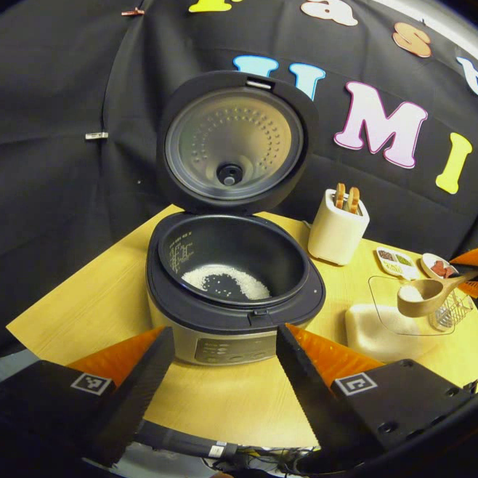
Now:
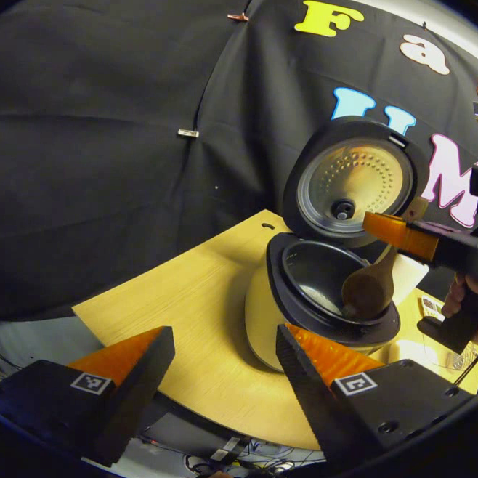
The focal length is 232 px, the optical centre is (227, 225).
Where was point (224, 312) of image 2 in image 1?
[141, 308]
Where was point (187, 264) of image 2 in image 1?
[103, 265]
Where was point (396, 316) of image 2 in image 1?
[318, 284]
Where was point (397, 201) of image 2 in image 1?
[292, 151]
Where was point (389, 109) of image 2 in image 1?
[294, 67]
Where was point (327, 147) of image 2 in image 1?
[181, 110]
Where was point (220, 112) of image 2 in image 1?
[125, 107]
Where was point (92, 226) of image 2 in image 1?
[28, 248]
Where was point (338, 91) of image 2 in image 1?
[237, 60]
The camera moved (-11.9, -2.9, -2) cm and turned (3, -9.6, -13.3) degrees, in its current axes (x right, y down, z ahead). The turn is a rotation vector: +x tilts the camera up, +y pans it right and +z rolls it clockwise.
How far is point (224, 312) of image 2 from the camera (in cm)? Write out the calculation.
Same point in image 1: (141, 308)
Lens distortion: too large to triangulate
Depth ≈ 38.9 cm
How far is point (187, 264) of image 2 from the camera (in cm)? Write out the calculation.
Same point in image 1: (103, 265)
Lens distortion: too large to triangulate
Depth ≈ 48.7 cm
